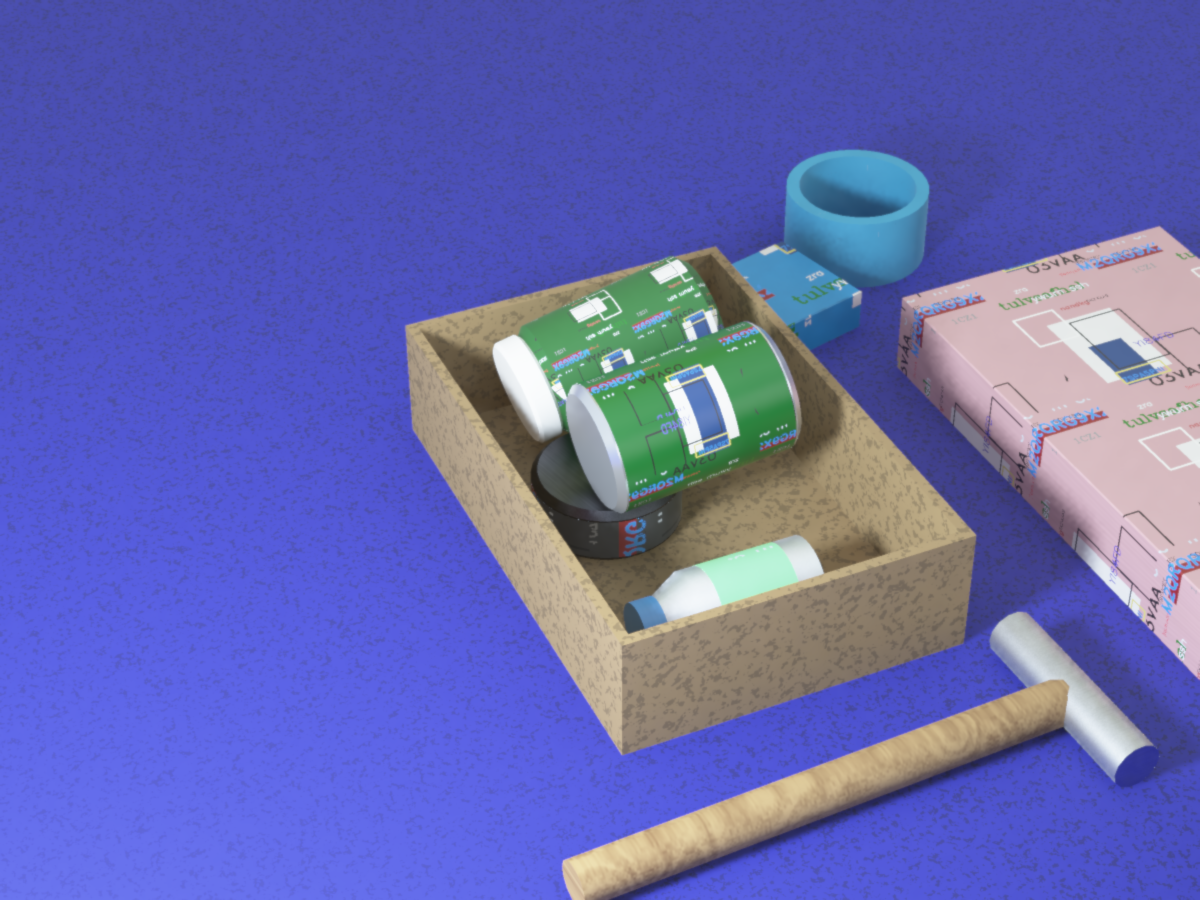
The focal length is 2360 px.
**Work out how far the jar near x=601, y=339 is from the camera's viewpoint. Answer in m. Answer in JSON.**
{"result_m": 1.32}

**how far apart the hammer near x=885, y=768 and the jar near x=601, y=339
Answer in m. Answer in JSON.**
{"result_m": 0.31}

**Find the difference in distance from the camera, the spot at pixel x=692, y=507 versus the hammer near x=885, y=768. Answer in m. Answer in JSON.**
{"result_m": 0.19}

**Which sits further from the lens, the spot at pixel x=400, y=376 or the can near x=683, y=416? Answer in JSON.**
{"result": "spot at pixel x=400, y=376"}

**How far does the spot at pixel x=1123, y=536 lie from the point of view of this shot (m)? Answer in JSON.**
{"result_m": 1.26}

